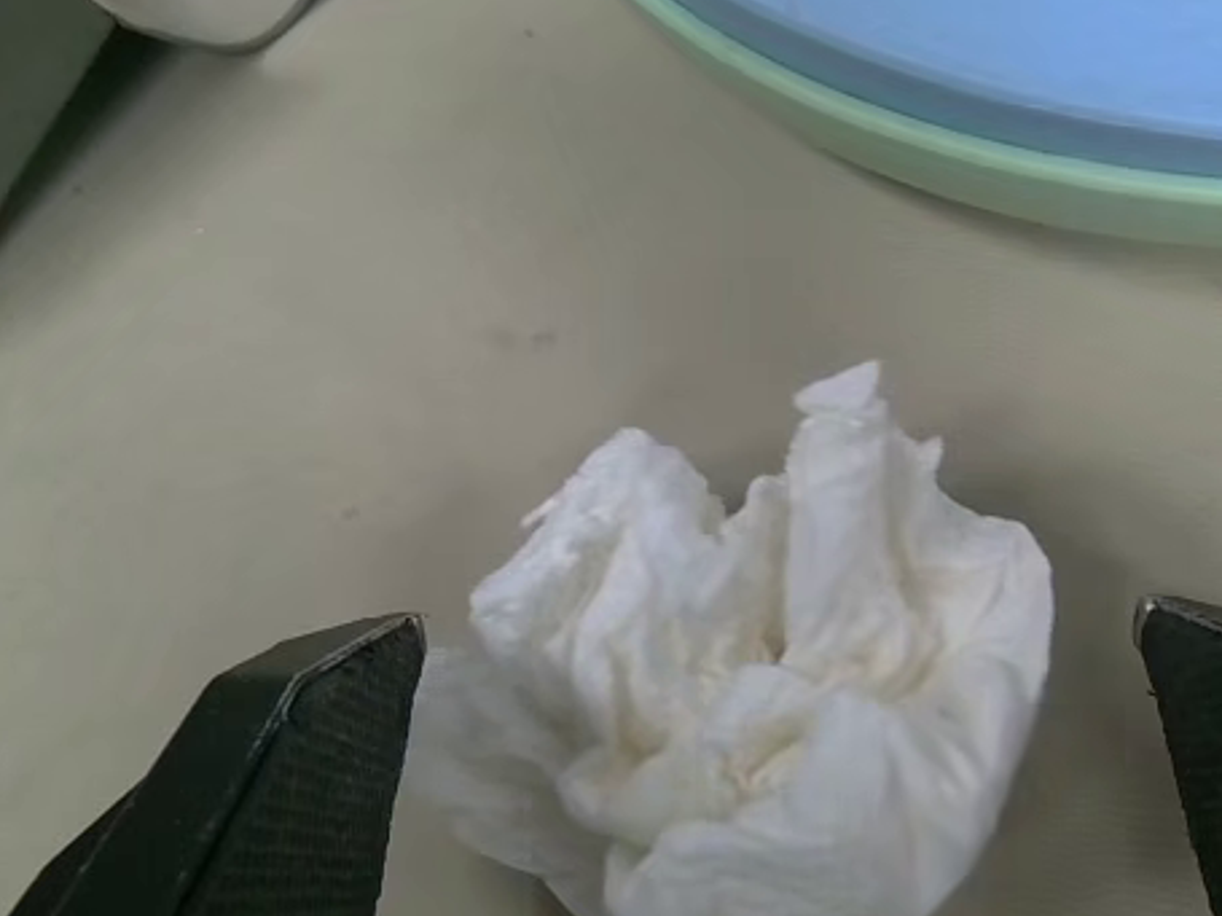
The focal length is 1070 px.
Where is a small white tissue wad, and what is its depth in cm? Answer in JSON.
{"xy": [739, 729], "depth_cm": 8.2}
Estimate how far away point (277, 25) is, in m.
0.16
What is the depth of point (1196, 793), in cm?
8.4
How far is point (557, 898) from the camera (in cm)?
10.3
